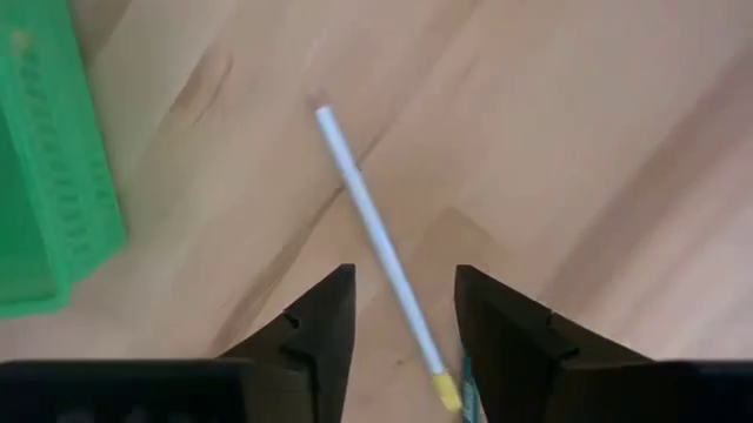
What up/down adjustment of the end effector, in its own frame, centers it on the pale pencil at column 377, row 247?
down: 1.1 inches
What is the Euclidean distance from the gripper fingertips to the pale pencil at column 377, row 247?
3.3 inches
